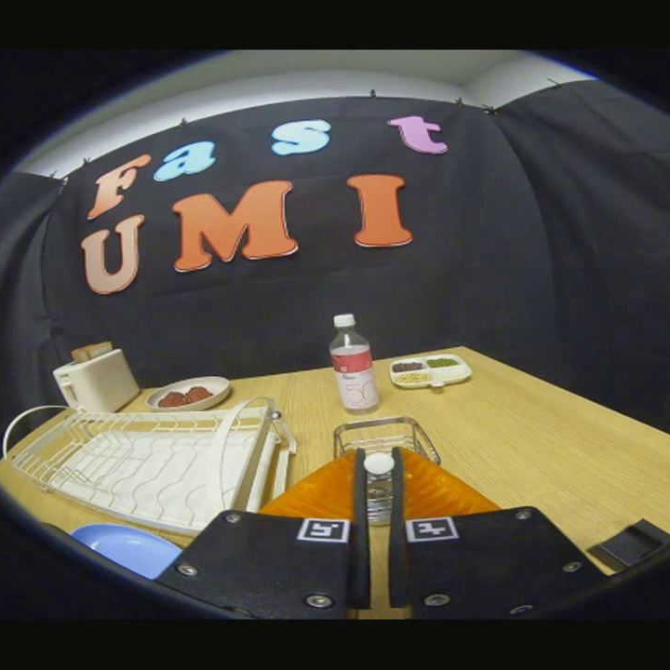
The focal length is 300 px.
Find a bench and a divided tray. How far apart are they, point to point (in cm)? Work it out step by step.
Bench: at (556, 437), depth ≈ 28.6 cm
Divided tray: at (426, 365), depth ≈ 61.7 cm
Offset across the image ≈ 12.2 cm
Depth offset = 61.7 − 28.6 = 33.1 cm
Distance = √(offset across the image² + depth offset²) = √(12.2² + 33.1²) = 35.3 cm
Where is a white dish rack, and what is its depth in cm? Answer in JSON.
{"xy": [147, 461], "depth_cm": 32.1}
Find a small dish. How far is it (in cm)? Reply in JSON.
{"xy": [189, 394], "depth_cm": 58.8}
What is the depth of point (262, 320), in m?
0.746
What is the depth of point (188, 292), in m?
0.701
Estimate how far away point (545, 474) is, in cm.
23.1
